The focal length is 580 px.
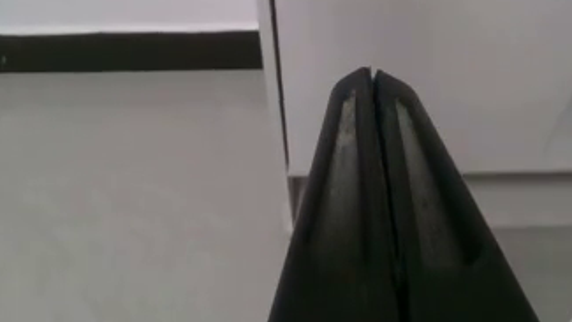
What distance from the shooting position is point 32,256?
513 mm

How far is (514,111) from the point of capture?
357 mm

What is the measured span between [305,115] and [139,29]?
0.262m

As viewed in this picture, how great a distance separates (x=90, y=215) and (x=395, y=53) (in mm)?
336

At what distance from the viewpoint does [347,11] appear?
0.937ft

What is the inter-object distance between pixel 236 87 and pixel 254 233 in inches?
6.15

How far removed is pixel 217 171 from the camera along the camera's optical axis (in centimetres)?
54.3

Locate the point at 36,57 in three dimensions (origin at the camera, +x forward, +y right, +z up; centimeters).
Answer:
(57.1, -24.4, 10.2)

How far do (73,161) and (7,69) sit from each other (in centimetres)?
12.3

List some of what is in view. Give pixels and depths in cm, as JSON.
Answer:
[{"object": "floor", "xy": [29, 229], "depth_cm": 52.5}]

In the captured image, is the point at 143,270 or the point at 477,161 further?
the point at 143,270

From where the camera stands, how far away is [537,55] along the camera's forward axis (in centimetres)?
31.2

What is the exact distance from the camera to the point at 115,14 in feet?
1.762

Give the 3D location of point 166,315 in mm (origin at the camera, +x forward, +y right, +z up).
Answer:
(483, -96, -124)

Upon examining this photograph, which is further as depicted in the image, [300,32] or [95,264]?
[95,264]

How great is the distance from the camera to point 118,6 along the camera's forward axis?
1.737 feet

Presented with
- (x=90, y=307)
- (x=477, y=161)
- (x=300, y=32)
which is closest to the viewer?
(x=300, y=32)

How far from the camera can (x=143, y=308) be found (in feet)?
1.598
